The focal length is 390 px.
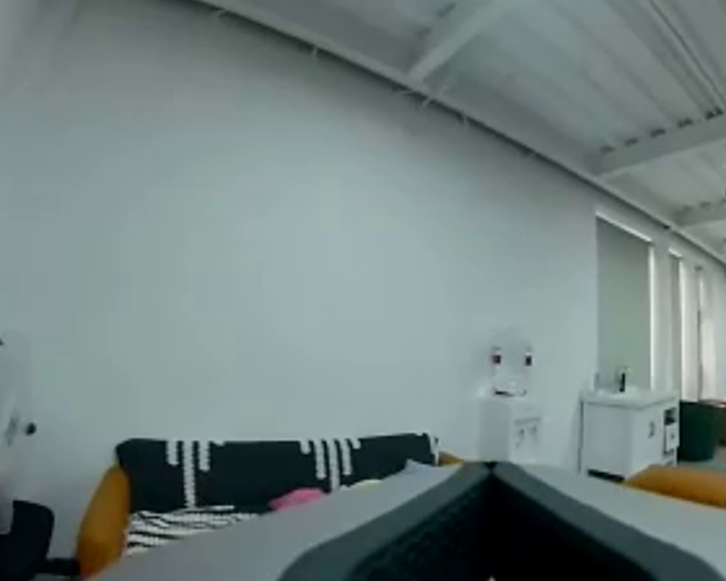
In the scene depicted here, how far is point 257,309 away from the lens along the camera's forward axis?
1.940m

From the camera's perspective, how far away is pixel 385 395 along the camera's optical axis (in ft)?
7.077

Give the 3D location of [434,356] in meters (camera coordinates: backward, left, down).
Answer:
(-2.312, -0.414, 0.400)

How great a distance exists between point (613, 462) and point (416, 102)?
10.280 ft

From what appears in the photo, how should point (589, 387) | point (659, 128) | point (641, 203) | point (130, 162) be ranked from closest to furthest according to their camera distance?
point (130, 162)
point (659, 128)
point (589, 387)
point (641, 203)

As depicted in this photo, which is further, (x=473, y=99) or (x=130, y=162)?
(x=473, y=99)

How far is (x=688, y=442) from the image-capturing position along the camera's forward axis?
2.990 meters

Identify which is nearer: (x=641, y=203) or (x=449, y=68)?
(x=449, y=68)

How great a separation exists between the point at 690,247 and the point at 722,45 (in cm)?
381.1

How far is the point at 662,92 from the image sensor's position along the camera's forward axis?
1.910 metres

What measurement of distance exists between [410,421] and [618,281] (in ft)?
8.885

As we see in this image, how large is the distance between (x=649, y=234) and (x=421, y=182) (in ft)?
10.475

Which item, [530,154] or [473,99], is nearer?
[473,99]

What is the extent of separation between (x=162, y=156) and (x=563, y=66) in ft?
7.524

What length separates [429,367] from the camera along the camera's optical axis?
7.522 ft

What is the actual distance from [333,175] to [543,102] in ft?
5.255

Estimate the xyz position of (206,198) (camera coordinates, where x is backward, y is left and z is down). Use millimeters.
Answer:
(-1878, 753, -422)

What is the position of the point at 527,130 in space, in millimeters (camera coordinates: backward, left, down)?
(-2558, -1158, -1193)

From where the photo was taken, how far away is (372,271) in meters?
2.201

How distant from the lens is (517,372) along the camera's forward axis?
230.5 centimetres

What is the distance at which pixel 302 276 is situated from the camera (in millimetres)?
2042

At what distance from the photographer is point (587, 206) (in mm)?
3129

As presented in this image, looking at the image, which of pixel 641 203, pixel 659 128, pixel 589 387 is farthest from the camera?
pixel 641 203
